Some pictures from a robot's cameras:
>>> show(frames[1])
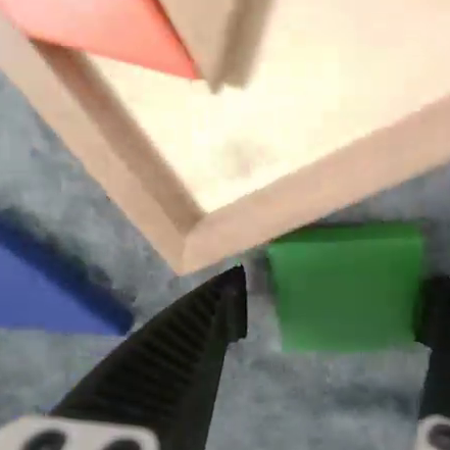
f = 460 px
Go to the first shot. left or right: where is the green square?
right
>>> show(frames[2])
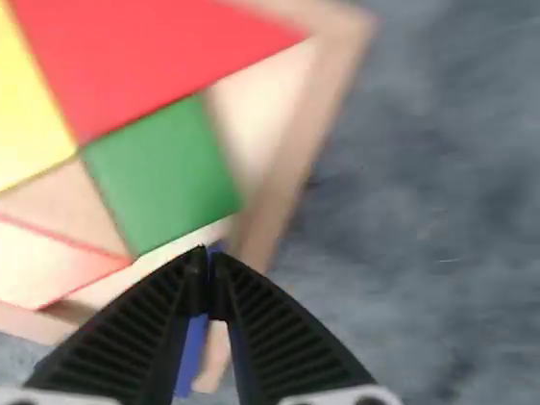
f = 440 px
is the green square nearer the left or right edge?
left
